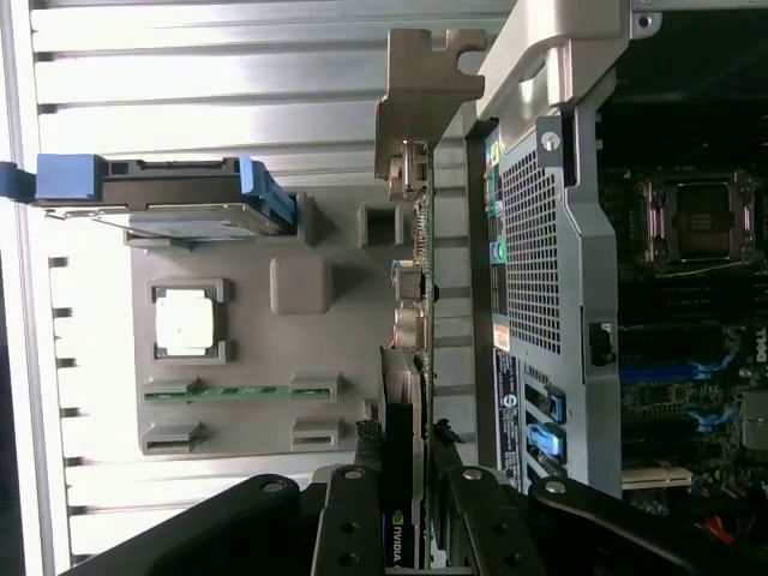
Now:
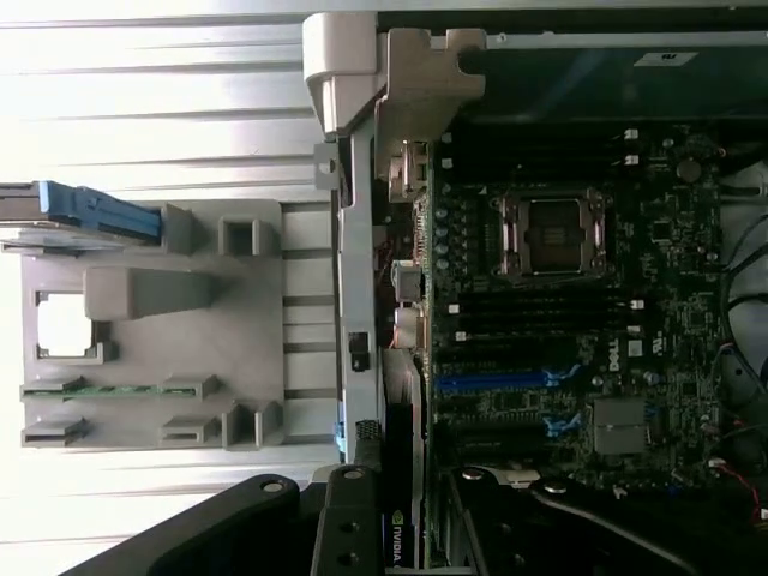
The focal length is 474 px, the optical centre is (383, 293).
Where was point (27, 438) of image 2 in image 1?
[148, 445]
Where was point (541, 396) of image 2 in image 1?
[687, 389]
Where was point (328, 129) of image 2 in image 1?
[553, 100]
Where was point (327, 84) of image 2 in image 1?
[554, 50]
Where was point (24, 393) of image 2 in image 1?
[145, 396]
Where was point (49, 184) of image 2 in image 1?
[251, 161]
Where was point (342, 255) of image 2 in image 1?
[577, 237]
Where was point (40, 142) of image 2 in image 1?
[147, 126]
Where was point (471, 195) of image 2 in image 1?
[615, 179]
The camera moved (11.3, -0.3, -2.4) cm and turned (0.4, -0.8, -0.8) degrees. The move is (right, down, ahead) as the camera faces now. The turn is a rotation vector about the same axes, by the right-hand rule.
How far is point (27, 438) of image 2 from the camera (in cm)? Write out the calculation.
Same point in image 1: (148, 445)
Lens distortion: small
Without the rotation = (148, 445) rotated by (-0.4, 0.8, 0.8) degrees = (154, 444)
Shift in x = 154 - 27 = 127 px
Pixels from centre = 154 - 383 = -229 px
Depth = (focal length * move right - pixels from centre * move ahead) / shift = (474 * 11.3 - (-229) * (-2.4)) / 127 = (5356.2 - 549.6) / 127 = 4806.6 / 127 = 37.8 cm
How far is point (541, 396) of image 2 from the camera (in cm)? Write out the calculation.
Same point in image 1: (687, 389)
Lens distortion: small
Without the rotation = (687, 389) rotated by (-0.4, 0.8, 0.8) degrees = (695, 398)
Shift in x = 695 - 541 = 154 px
Pixels from centre = 695 - 383 = 312 px
Depth = (focal length * move right - pixels from centre * move ahead) / shift = (474 * 11.3 - 312 * (-2.4)) / 154 = (5356.2 - (-748.8)) / 154 = 6105 / 154 = 39.6 cm
